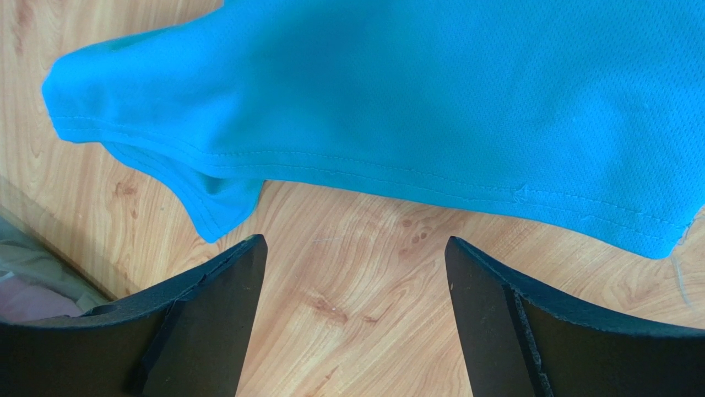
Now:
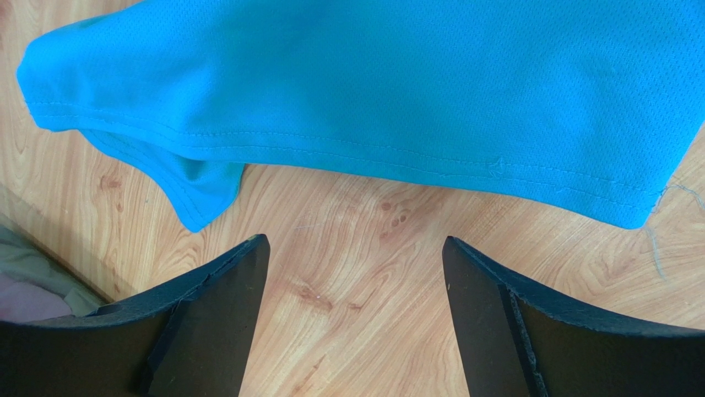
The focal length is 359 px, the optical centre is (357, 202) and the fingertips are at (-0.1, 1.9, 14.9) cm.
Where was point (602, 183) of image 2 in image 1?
[629, 214]
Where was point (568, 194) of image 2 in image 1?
[593, 222]
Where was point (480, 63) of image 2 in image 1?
[508, 92]
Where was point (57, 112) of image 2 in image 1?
[80, 125]
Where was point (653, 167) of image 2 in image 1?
[682, 202]
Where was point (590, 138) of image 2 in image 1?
[618, 170]
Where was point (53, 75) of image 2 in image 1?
[79, 92]
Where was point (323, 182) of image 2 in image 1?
[343, 197]
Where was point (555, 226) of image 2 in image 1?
[578, 249]
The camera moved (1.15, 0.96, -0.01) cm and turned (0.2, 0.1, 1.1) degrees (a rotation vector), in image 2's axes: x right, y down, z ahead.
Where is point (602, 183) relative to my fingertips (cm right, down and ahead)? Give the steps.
In image 1: (629, 214)
Lens distortion: small
Without the rotation = (629, 214) rotated by (-0.2, -0.1, -1.1) degrees = (628, 210)
Shift in y = 210 - 183 = 27 px
Pixels from centre = 210 - 202 = 8 px
Depth = (focal length * move down - pixels from centre * move ahead) / shift = (359 * 0.96 - 8 * (-0.01)) / 27 = (344.64 - (-0.08)) / 27 = 344.72 / 27 = 12.8 cm
Right of the camera ~ 8.9 cm
Down from the camera ~ -0.7 cm
From the fingertips = (right, down, depth) - fingertips = (8.9, -0.7, 12.8) - (-0.1, 1.9, 14.9) = (9.0, -2.6, -2.1) cm
If I closed now, would that point be between the fingertips? no
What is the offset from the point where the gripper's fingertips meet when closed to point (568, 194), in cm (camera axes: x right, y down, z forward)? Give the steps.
In image 1: (593, 222)
Lens distortion: small
Without the rotation = (593, 222) rotated by (-0.2, -0.1, -1.1) degrees = (592, 219)
Shift in y = 219 - 194 = 25 px
Pixels from centre = 219 - 202 = 17 px
Depth = (focal length * move down - pixels from centre * move ahead) / shift = (359 * 0.96 - 17 * (-0.01)) / 25 = (344.64 - (-0.17)) / 25 = 344.81 / 25 = 13.8 cm
Right of the camera = (x - centre x) * depth / focal length = (568 - 357) * 13.8 / 359 = 8.1 cm
Down from the camera = (y - centre y) * depth / focal length = (194 - 202) * 13.8 / 359 = -0.3 cm
From the fingertips = (right, down, depth) - fingertips = (8.1, -0.3, 13.8) - (-0.1, 1.9, 14.9) = (8.2, -2.2, -1.1) cm
If I closed now, would that point be between the fingertips? no
